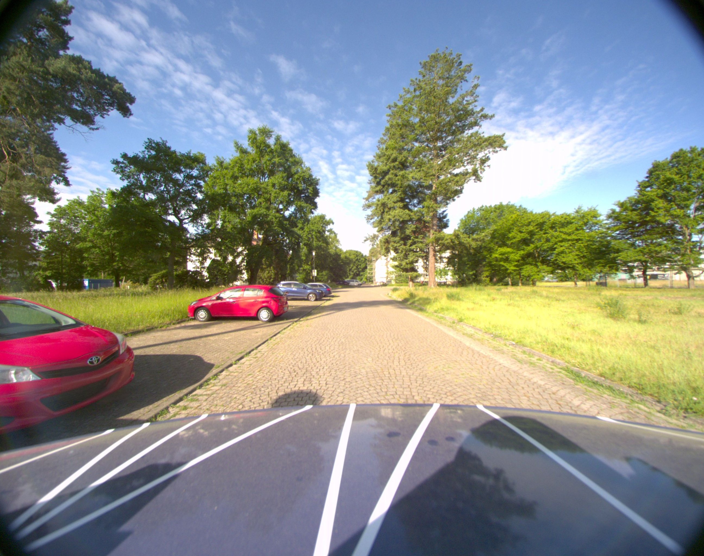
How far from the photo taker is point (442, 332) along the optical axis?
792cm

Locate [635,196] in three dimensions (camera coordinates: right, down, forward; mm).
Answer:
(24555, -7279, 21500)

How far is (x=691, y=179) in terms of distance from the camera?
58.7 feet

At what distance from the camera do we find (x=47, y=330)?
351 centimetres

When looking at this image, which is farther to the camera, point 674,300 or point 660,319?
point 674,300

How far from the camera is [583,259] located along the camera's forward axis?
2902 cm

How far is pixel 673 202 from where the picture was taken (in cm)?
2048

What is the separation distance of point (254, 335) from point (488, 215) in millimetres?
52318

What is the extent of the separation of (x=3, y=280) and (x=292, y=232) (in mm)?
39206

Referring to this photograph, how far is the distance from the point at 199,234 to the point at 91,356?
3003 cm

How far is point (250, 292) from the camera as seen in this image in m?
10.1

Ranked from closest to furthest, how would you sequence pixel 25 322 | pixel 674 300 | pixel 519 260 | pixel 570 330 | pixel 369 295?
pixel 25 322
pixel 570 330
pixel 674 300
pixel 369 295
pixel 519 260

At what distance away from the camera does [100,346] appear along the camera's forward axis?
11.5 feet

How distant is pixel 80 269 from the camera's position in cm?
3810

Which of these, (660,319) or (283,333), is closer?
(283,333)

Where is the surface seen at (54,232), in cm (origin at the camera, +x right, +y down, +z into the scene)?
(-4409, -717, 3650)

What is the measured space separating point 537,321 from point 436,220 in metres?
24.1

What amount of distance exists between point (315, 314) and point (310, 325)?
3321mm

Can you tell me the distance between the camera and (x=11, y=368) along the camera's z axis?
2597mm

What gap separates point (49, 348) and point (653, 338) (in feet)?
38.4

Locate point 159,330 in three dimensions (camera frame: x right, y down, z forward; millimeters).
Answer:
(-6655, 1719, 8496)

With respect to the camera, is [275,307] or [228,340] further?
[275,307]

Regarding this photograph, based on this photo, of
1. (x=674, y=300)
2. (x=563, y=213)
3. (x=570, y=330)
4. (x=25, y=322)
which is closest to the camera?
(x=25, y=322)
